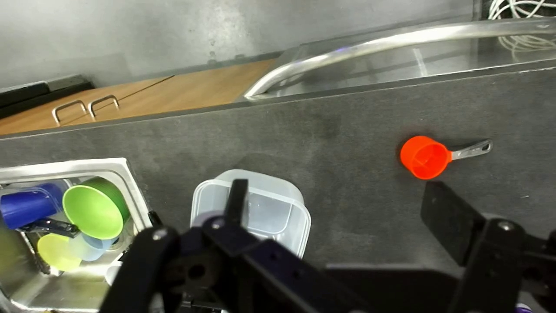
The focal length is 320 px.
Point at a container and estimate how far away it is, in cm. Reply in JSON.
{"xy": [279, 222], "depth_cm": 55.5}
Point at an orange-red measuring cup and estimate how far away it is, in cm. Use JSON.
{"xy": [425, 155], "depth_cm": 42.8}
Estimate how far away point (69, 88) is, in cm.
135.0
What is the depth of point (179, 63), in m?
1.351
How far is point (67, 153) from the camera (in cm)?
58.2
